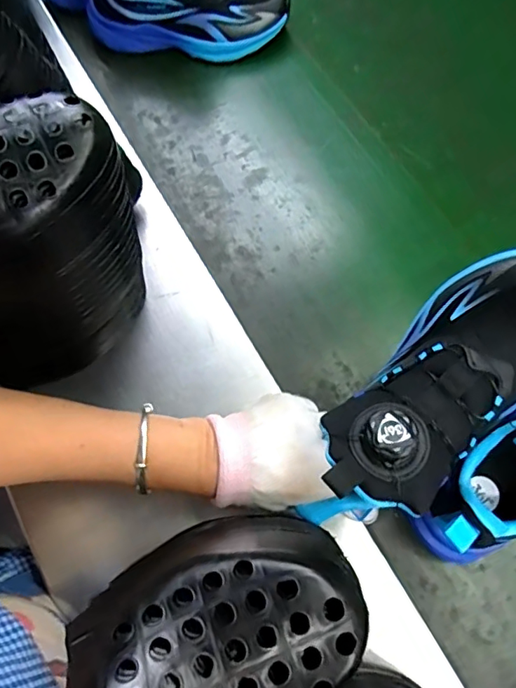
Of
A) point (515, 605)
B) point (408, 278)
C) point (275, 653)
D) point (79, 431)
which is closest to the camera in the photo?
point (275, 653)

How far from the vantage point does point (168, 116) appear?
0.58 metres

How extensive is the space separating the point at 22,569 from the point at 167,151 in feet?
1.42

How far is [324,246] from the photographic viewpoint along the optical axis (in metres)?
0.52

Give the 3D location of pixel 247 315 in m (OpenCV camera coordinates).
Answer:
(-0.011, -0.028, 0.501)

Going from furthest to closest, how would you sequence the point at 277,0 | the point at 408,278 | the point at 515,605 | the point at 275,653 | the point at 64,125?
the point at 277,0
the point at 408,278
the point at 515,605
the point at 64,125
the point at 275,653

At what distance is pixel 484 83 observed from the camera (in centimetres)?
60.2

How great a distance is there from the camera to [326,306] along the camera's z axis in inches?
19.89

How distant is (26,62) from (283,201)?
275 millimetres

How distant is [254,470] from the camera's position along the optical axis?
35.7 cm

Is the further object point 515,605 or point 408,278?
point 408,278

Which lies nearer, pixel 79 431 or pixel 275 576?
pixel 275 576

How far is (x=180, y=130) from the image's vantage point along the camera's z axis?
57.4 centimetres

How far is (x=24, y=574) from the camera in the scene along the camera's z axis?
416mm

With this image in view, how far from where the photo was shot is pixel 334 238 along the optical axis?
1.728 ft

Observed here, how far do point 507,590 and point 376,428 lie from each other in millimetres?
243

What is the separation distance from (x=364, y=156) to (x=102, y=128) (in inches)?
13.14

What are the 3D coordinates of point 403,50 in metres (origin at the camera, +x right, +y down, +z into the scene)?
(0.168, -0.344, 0.622)

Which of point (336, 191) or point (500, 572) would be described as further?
point (336, 191)

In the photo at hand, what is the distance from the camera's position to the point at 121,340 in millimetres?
470

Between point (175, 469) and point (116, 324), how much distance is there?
0.14 metres

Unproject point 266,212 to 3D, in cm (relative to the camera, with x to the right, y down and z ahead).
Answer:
(0.7, -13.6, 53.7)

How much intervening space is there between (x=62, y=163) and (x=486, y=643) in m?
0.46
